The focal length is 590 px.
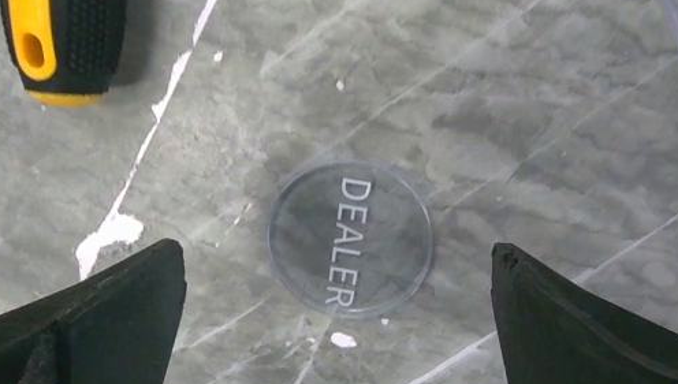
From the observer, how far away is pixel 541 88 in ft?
0.531

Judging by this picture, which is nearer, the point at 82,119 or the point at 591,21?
the point at 591,21

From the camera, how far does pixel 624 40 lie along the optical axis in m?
0.155

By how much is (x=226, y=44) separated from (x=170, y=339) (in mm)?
83

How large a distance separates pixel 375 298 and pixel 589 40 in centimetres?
9.7

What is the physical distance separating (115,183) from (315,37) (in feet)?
0.259

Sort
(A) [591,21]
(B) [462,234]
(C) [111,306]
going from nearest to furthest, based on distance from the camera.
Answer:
(C) [111,306] < (A) [591,21] < (B) [462,234]

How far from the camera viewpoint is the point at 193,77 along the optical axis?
175 millimetres

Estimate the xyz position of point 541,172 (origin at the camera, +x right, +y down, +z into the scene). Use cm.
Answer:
(5.9, -0.6, 16.9)

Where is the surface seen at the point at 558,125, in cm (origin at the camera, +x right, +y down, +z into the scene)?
(6.2, -1.9, 16.4)

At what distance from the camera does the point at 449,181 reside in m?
0.173

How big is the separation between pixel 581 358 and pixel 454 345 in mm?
105

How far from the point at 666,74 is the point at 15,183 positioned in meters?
0.199

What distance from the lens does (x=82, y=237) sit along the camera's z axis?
19.6 cm

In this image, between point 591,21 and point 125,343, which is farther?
point 591,21

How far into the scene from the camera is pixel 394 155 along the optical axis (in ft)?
0.569

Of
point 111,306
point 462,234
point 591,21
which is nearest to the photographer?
point 111,306

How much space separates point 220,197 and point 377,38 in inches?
2.68

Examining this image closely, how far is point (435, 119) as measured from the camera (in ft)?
0.554

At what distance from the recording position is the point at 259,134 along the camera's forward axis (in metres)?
0.178

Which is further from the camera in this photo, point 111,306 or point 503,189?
point 503,189

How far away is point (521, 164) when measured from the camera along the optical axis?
169 millimetres

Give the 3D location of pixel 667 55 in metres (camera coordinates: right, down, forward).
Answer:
(0.088, -0.037, 0.155)
